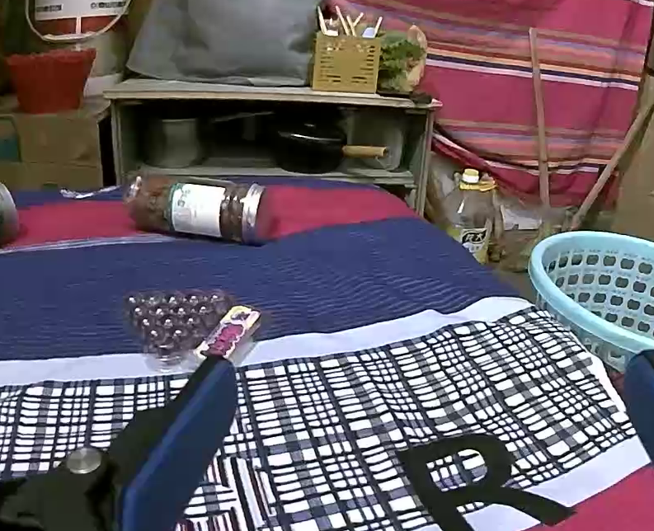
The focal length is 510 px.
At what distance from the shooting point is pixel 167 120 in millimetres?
1145

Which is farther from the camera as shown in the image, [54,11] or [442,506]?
[54,11]

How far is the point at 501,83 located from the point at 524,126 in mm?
172

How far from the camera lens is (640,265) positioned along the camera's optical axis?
0.513 meters

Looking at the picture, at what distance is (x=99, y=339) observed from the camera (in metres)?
0.348

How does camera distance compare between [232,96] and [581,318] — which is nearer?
[581,318]

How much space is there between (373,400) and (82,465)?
0.801 ft

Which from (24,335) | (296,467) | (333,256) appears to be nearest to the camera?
(296,467)

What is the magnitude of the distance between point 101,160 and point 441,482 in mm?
932

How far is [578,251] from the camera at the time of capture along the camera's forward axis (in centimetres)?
51.8

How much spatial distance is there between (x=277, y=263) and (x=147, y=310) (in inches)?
5.42

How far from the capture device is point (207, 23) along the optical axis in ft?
3.526

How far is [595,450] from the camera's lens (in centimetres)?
25.3

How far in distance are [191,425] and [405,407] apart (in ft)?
0.748

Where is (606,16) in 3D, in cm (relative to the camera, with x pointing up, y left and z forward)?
(88.6, -96.8, 144.8)

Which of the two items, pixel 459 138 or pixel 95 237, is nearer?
pixel 95 237

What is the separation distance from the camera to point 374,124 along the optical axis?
1198 millimetres

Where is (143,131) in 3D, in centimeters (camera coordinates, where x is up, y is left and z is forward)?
(31.2, 46.3, 116.7)

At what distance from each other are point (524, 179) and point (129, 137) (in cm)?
126.1

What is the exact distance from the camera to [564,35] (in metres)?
1.486

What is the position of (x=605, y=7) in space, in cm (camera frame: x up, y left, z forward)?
(91.3, -96.1, 143.4)

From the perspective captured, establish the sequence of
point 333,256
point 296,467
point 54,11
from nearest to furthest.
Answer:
point 296,467 < point 333,256 < point 54,11

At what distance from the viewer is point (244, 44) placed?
108.7 cm
